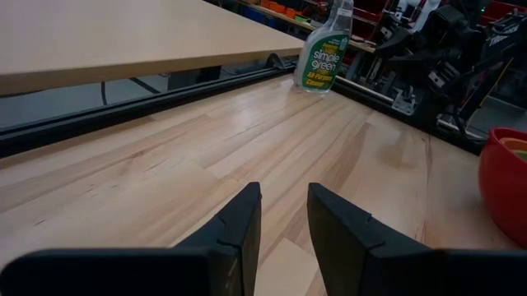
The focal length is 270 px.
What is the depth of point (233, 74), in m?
0.630
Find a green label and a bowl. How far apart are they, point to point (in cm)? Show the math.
Green label: pixel (328, 49), depth ≈ 62.4 cm
Bowl: pixel (502, 160), depth ≈ 33.7 cm
Gap in the image plane ≈ 29.5 cm
Depth gap = 62.4 - 33.7 = 28.7 cm
Distance = sqrt(gap in the image plane^2 + depth gap^2) = sqrt(29.5^2 + 28.7^2) = 41.2 cm
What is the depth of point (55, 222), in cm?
21.7
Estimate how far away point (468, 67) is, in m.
0.547
